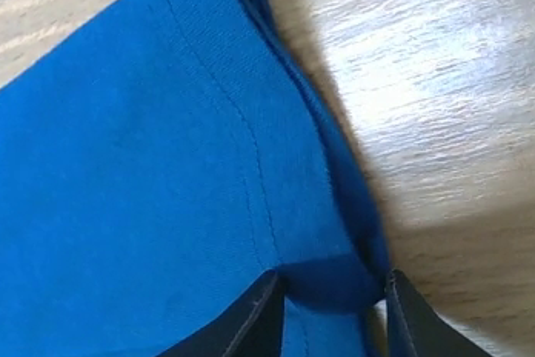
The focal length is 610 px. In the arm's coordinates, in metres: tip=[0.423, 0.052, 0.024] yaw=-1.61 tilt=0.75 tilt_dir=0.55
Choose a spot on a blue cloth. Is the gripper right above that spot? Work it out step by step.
Blue cloth: at (165, 162)
Spot straight below the gripper: (337, 280)
Offset right in the picture ≈ -0.054 m
Offset up in the picture ≈ 0.026 m
Picture right, in the arm's axes = (cos(yaw), sin(yaw)) = (cos(-1.61), sin(-1.61)) = (-0.039, -0.999)
Picture up, in the arm's axes = (-sin(yaw), cos(yaw)) = (0.999, -0.039)
Move = offset right × picture right + offset up × picture up = -0.054 × (-0.039, -0.999) + 0.026 × (0.999, -0.039) = (0.028, 0.053) m
New position = tip + move = (0.423, 0.052) + (0.028, 0.053) = (0.451, 0.105) m
Distance to move = √(0.028² + 0.053²) = 0.060 m
Lined up (within 0.02 m)? 0.060 ≥ 0.02, so no
